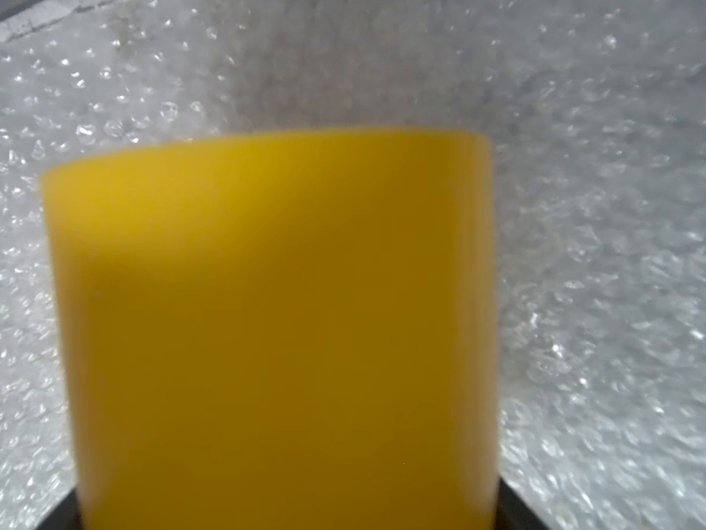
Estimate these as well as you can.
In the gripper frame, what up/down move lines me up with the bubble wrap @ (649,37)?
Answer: 87 millimeters up.
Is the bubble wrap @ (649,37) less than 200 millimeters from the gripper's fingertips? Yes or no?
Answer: Yes.
